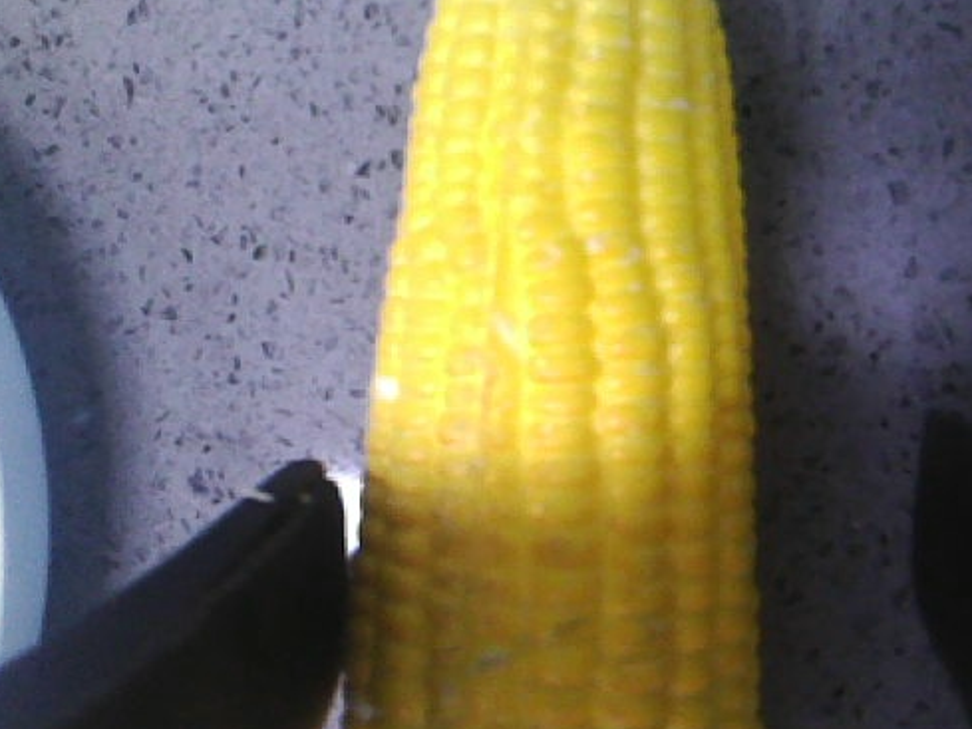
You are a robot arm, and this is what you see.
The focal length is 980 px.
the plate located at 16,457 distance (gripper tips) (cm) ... 10.3
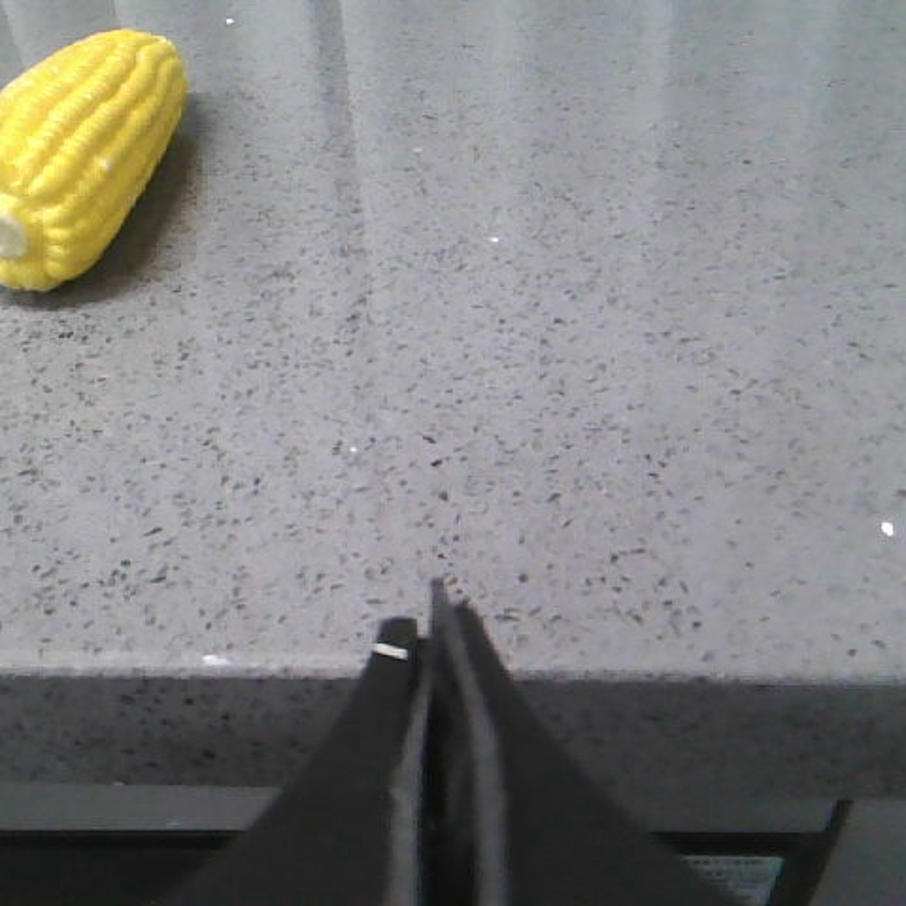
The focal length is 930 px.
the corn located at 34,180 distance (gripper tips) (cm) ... 19.8
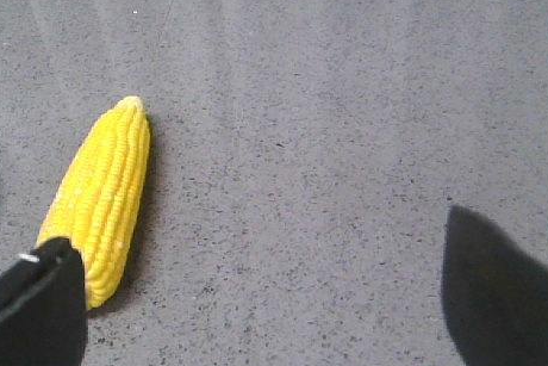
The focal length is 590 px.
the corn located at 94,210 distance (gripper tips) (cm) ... 24.1
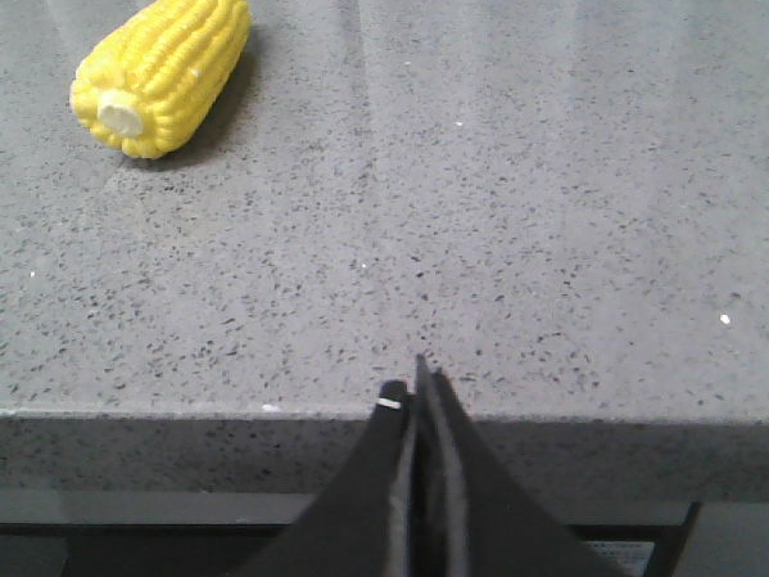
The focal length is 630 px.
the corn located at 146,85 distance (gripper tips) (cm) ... 19.9
